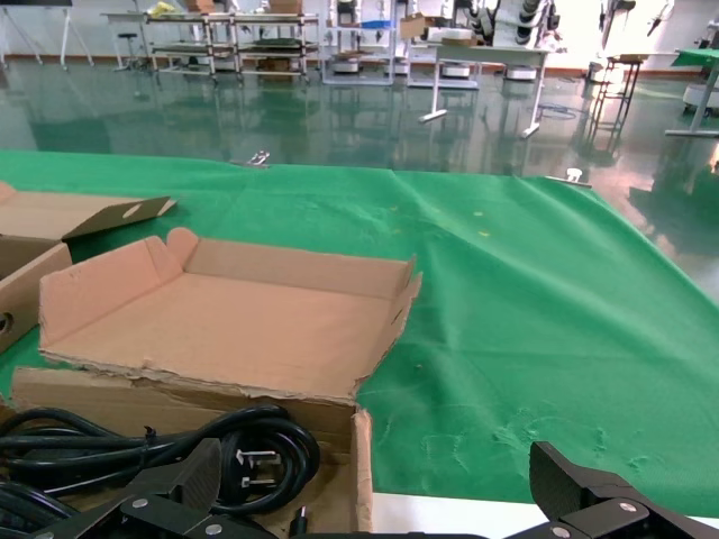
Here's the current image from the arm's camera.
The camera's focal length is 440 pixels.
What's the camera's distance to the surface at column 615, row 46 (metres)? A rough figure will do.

4.0 meters

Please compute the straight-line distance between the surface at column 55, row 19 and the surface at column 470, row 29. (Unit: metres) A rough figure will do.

4.6 meters

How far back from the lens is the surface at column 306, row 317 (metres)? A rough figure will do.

0.4 meters

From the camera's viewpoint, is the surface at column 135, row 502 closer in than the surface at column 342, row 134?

yes

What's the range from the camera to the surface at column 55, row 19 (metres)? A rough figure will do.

4.8 meters

